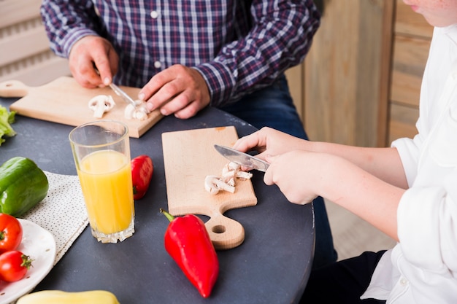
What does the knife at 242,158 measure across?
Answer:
0.017 meters.
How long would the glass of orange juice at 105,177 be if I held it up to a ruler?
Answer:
0.151 meters.
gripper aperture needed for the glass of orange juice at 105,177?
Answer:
0.063 meters.
